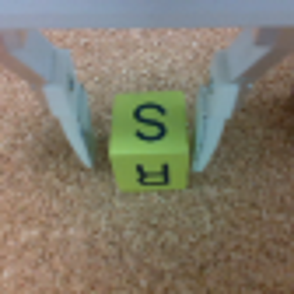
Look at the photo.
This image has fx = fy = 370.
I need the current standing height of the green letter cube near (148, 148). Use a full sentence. As it sits, the green letter cube near (148, 148) is 0.03 metres tall.
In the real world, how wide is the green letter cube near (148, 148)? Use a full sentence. A gripper closing on the green letter cube near (148, 148) needs an opening of about 0.03 metres.
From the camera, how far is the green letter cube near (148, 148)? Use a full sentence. The green letter cube near (148, 148) is at a depth of 0.15 metres.
